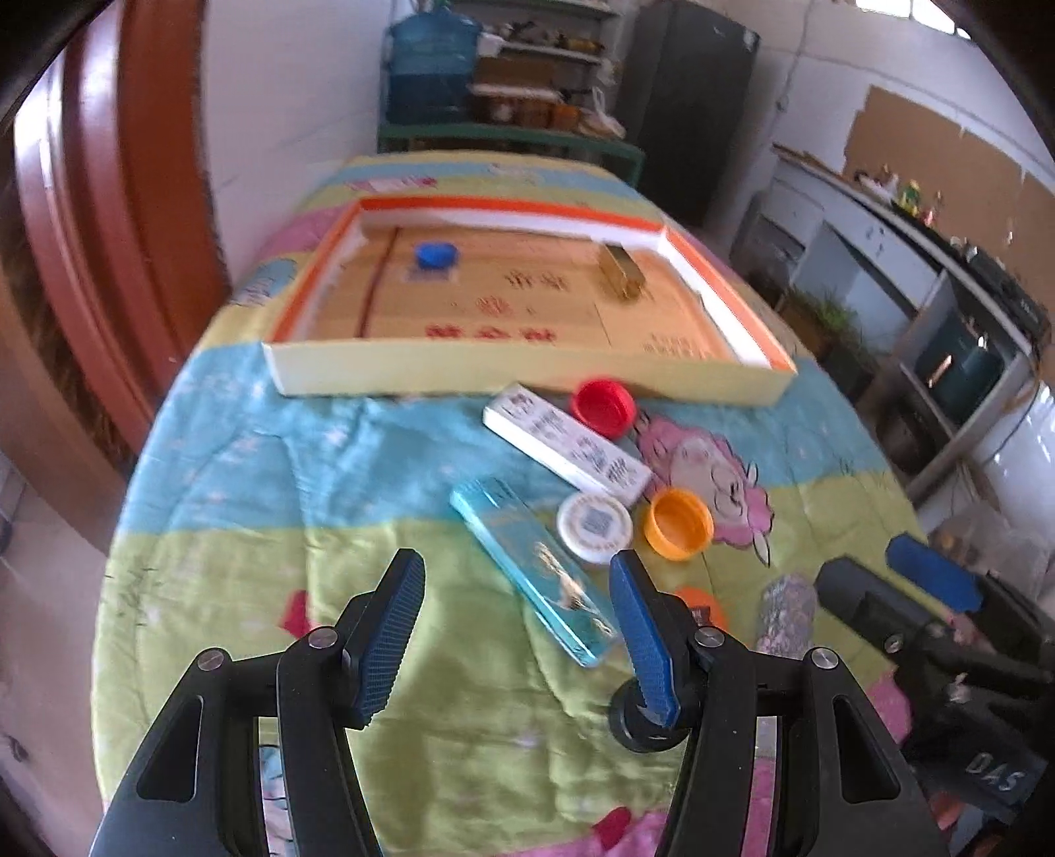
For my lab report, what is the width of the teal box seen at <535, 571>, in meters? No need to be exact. 0.02
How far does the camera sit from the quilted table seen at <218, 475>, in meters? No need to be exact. 0.15
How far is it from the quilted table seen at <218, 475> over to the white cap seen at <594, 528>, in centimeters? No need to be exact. 17
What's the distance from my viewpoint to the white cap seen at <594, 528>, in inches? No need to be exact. 6
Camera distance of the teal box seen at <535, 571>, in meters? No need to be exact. 0.14
